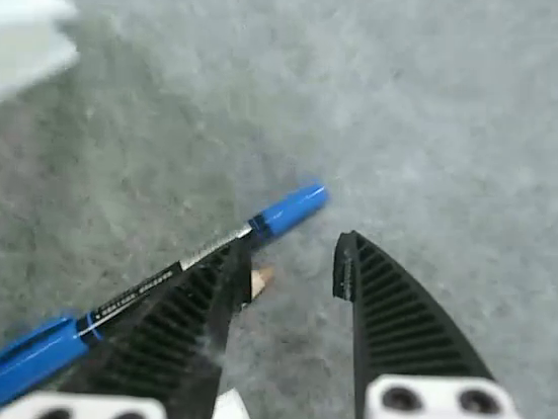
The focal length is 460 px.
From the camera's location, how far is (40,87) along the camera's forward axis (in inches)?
6.46

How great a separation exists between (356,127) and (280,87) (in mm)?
35

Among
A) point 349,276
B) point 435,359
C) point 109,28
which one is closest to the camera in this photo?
point 435,359

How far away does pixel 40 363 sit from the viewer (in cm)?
15.7

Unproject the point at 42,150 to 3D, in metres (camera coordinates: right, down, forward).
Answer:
(-0.084, -0.021, 0.165)

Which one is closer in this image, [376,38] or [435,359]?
[435,359]

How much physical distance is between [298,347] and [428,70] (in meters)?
0.125

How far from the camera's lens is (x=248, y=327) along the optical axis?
0.179 meters

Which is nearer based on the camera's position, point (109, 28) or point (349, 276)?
point (349, 276)

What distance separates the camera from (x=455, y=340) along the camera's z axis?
9.1cm

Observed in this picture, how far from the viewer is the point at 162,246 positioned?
0.566ft

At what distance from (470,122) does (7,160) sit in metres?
0.179

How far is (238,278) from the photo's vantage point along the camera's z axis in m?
0.126

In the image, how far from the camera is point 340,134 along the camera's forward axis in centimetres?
18.3

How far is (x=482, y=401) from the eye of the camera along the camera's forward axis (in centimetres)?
7.6

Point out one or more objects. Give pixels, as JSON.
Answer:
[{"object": "blue pen", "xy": [171, 279]}]

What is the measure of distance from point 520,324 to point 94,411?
182mm

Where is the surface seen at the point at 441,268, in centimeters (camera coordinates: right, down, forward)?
(6.7, 2.5, 19.2)
